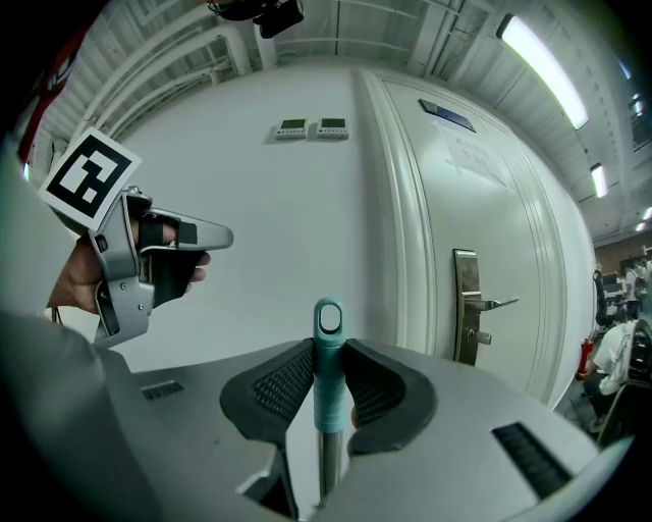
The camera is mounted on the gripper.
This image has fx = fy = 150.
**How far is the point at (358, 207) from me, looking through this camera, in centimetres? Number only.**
31.6

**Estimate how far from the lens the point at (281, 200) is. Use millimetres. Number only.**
316

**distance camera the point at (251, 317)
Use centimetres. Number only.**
26.4

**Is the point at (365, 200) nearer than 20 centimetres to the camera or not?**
nope

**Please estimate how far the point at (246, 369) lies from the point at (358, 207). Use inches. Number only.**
12.7

